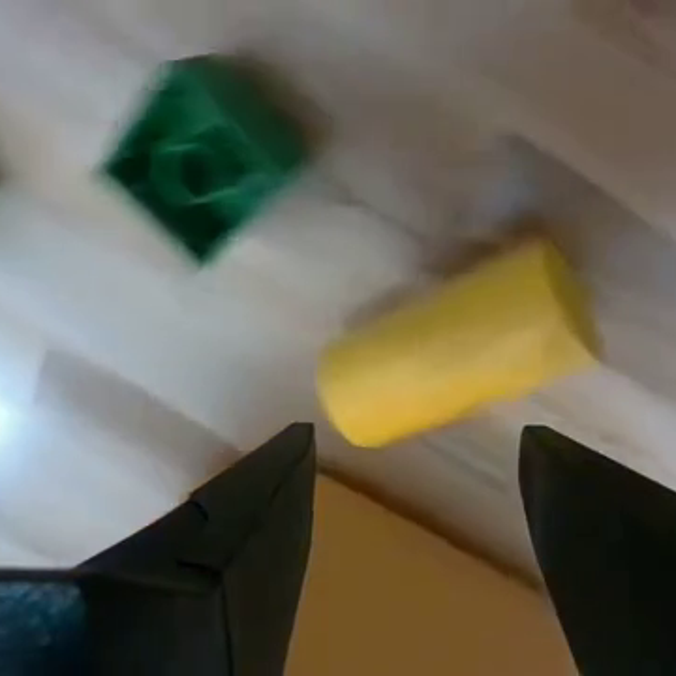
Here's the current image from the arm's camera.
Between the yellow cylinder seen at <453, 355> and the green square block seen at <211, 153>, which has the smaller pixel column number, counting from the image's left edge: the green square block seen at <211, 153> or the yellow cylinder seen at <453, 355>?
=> the green square block
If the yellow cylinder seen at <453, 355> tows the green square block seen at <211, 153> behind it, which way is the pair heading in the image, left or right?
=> right
